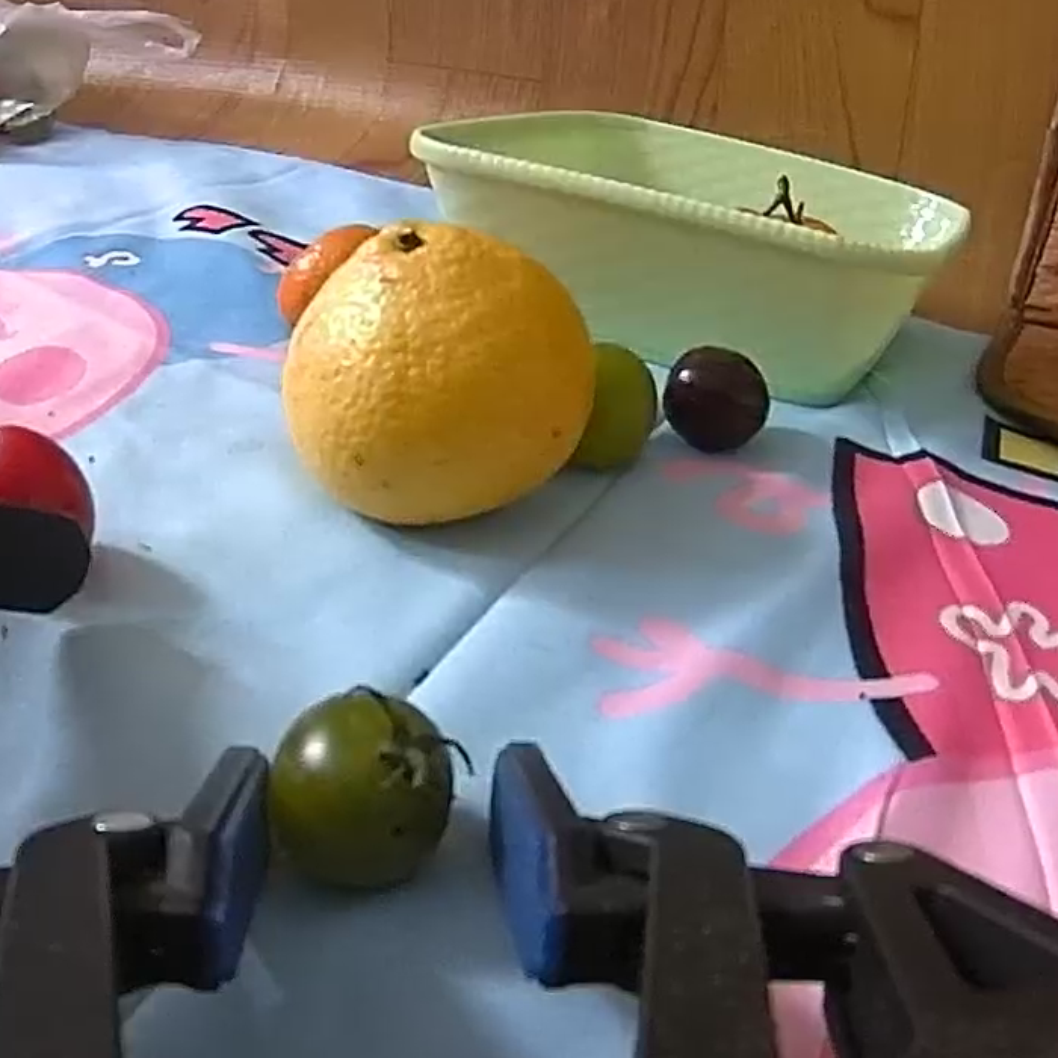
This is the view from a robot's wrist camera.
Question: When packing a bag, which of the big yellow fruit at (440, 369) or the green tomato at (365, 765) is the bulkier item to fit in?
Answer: the big yellow fruit

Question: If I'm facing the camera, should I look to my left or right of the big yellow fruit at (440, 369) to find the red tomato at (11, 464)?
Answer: right

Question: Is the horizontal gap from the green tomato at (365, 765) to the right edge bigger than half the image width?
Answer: yes

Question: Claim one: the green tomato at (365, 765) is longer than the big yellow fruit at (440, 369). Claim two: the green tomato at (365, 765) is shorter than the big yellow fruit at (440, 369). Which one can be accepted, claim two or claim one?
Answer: claim two

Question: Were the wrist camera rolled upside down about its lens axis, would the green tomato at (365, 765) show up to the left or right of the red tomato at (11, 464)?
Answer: left

